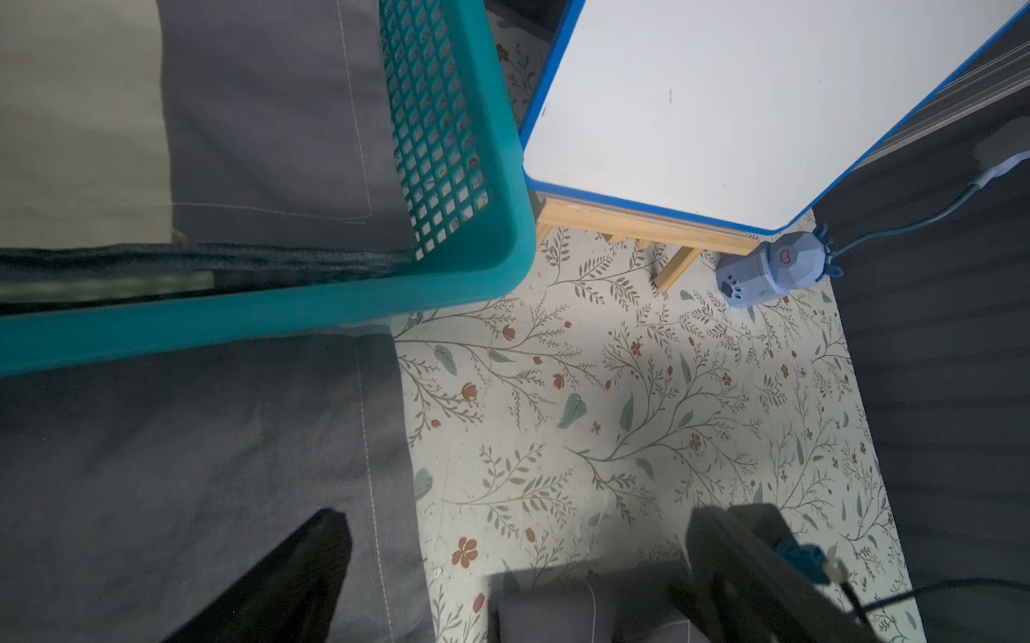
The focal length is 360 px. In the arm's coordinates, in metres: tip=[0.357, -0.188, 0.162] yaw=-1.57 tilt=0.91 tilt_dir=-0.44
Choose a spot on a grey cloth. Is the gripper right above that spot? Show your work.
Grey cloth: pixel (169, 461)
Where the gripper would land: (411, 487)
Gap right in the picture ≈ -0.100 m
Gap up in the picture ≈ 0.013 m
Picture right, in the arm's axes = (cos(yaw), sin(yaw)) = (cos(-1.57), sin(-1.57)) = (0.001, -1.000)
Picture up, in the arm's axes = (-sin(yaw), cos(yaw)) = (1.000, 0.001)
Move = gap right · picture right + gap up · picture up = -0.100 · (0.001, -1.000) + 0.013 · (1.000, 0.001) = (0.013, 0.100) m
Goal = tip + move = (0.357, -0.188) + (0.013, 0.100) = (0.370, -0.088) m
Distance to move = √(0.013² + 0.100²) = 0.101 m
Lined up (within 0.02 m)? 0.101 ≥ 0.02, so no
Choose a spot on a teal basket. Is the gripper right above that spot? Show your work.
Teal basket: pixel (459, 150)
Where the gripper would land: (411, 487)
Gap right in the picture ≈ -0.004 m
Gap up in the picture ≈ 0.150 m
Picture right, in the arm's axes = (cos(yaw), sin(yaw)) = (cos(-1.57), sin(-1.57)) = (0.001, -1.000)
Picture up, in the arm's axes = (-sin(yaw), cos(yaw)) = (1.000, 0.001)
Move = gap right · picture right + gap up · picture up = -0.004 · (0.001, -1.000) + 0.150 · (1.000, 0.001) = (0.150, 0.004) m
Goal = tip + move = (0.357, -0.188) + (0.150, 0.004) = (0.507, -0.184) m
Distance to move = √(0.150² + 0.004²) = 0.150 m
Lined up (within 0.02 m)? 0.150 ≥ 0.02, so no
